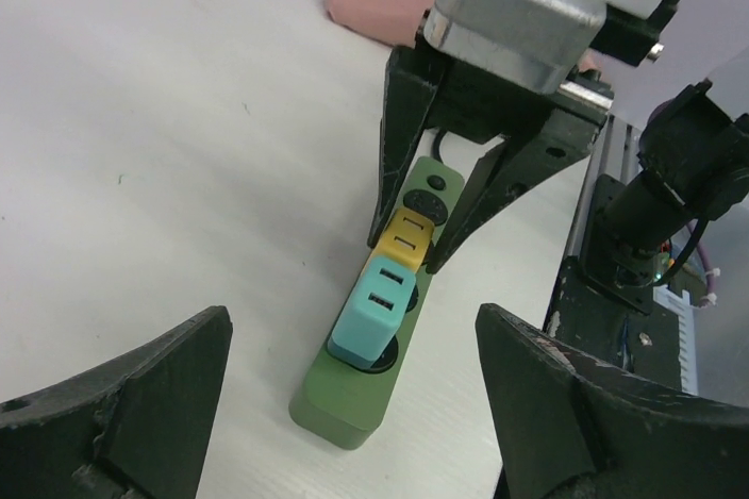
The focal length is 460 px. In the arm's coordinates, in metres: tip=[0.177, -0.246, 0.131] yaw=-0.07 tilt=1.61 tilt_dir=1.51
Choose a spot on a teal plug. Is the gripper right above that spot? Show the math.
Teal plug: at (369, 319)
Going straight down, the gripper lands at: (287, 445)
Error right in the picture: about 0.023 m
Error up in the picture: about 0.034 m
Picture right, in the arm's axes = (cos(yaw), sin(yaw)) = (cos(-0.07), sin(-0.07)) = (0.998, -0.070)
Picture up, in the arm's axes = (-sin(yaw), cos(yaw)) = (0.070, 0.998)
Move = error right * picture right + error up * picture up = 0.023 * (0.998, -0.070) + 0.034 * (0.070, 0.998) = (0.025, 0.032) m
Target = tip + move = (0.177, -0.246) + (0.025, 0.032) = (0.202, -0.214) m
Length of the move = sqrt(0.025^2 + 0.032^2) = 0.041 m
Lined up (within 0.02 m)? 0.041 >= 0.02, so no
